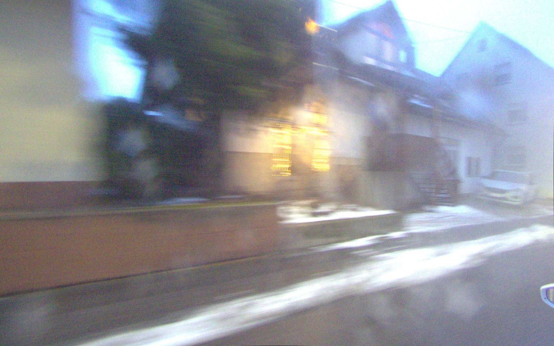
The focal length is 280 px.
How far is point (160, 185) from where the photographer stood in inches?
213

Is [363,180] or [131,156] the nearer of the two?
[131,156]

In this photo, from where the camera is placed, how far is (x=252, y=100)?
494 centimetres

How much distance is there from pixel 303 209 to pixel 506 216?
26.0 ft

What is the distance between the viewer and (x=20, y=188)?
379cm

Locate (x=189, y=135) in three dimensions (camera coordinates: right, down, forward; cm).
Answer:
(-256, -109, 812)

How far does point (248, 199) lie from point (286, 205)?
1277mm

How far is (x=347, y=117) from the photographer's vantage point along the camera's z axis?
9594mm

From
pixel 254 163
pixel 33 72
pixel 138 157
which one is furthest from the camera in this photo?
pixel 254 163

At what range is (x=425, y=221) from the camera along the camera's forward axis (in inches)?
319

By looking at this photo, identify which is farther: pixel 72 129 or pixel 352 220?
pixel 352 220

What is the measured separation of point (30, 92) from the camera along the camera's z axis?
3.83 meters

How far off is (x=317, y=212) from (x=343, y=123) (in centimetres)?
447

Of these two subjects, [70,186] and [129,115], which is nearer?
[70,186]

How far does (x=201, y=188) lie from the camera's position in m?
5.21

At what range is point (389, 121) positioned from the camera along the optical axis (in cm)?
1111

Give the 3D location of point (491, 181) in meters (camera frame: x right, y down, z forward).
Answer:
(9.84, 0.30, 13.16)

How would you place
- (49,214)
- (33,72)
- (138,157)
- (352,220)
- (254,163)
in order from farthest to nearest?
(254,163) > (352,220) > (138,157) > (33,72) > (49,214)

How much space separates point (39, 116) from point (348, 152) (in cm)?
806

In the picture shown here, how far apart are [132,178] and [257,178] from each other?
3160mm

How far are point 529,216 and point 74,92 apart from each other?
44.3ft

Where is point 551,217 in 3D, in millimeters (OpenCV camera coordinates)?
(9775, 1468, 10183)

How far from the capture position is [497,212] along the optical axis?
10.7 m
